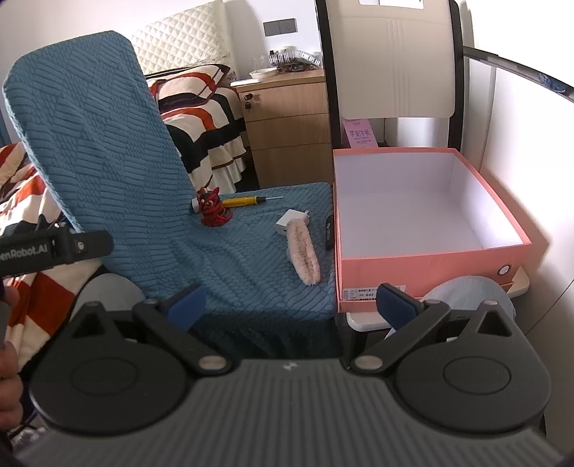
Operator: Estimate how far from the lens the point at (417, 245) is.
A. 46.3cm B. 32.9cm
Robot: A.
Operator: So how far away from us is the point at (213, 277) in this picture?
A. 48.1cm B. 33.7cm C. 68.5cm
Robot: A.
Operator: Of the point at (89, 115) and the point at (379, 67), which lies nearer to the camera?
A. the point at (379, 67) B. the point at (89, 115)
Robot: B.
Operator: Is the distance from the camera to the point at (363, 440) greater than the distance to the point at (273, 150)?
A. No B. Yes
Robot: A.
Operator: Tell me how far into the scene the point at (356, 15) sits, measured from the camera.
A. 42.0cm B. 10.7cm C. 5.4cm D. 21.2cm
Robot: A.
